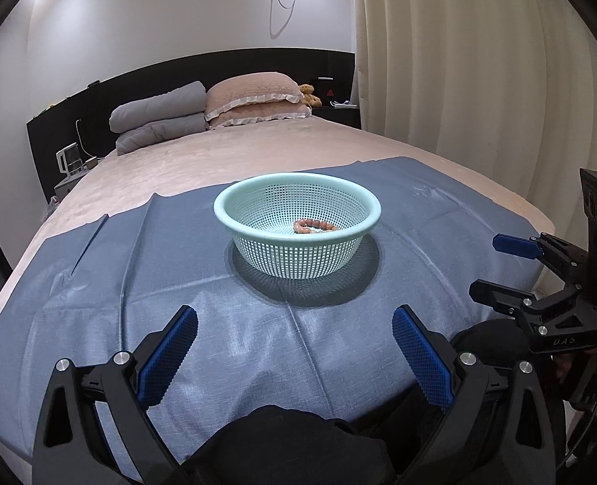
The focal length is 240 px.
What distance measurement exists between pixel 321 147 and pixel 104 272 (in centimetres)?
71.8

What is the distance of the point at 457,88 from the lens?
2.838ft

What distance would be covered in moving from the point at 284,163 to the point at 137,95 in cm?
154.4

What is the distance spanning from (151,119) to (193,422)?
1504 millimetres

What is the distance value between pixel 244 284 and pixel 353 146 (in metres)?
0.693

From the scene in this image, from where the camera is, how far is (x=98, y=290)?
0.856 ft

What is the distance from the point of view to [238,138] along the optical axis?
97.2cm

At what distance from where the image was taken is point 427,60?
957mm

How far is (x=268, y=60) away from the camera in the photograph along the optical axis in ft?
4.903

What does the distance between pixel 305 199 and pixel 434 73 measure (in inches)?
51.28

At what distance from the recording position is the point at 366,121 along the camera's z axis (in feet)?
5.497

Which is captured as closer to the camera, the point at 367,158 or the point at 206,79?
the point at 367,158

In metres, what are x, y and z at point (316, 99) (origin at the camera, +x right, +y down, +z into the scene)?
(0.153, -1.150, 1.709)

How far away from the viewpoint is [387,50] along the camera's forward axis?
122.2cm

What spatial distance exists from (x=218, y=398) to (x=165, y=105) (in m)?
1.490

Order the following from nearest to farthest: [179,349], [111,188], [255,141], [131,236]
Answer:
[179,349] < [131,236] < [111,188] < [255,141]

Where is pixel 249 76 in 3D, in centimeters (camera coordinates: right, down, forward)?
(-32.4, -111.6, 133.9)

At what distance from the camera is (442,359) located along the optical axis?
6.8cm

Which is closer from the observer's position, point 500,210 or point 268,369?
point 268,369

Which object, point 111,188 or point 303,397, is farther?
point 111,188

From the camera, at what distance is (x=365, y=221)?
248mm

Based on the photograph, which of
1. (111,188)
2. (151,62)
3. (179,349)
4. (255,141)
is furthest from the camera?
(151,62)

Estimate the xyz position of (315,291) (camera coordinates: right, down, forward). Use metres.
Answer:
(0.020, 0.056, 0.276)
